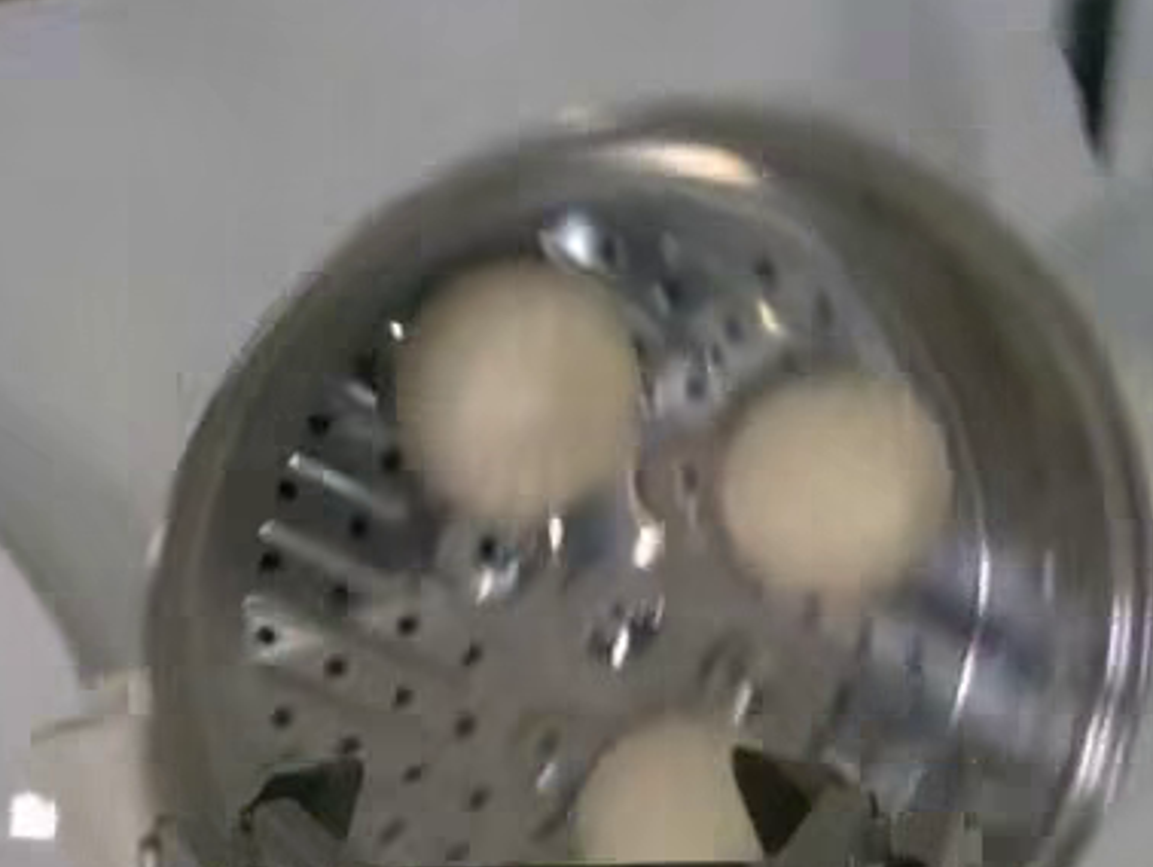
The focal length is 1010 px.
### The baozi near (520, 389) — how wide is it in reality?
Options: 11 centimetres | 7 centimetres | 5 centimetres
7 centimetres

